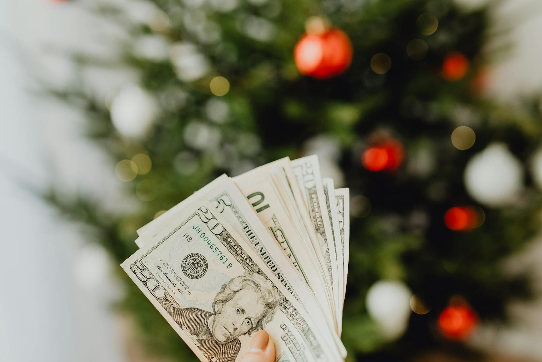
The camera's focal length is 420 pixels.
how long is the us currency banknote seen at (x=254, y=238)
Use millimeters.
about 160 millimeters
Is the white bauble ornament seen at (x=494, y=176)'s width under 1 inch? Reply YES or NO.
NO
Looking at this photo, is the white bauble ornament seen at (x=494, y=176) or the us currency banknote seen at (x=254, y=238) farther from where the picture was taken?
the white bauble ornament
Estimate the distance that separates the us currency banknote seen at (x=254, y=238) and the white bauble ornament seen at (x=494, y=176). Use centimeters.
about 31.2 centimeters
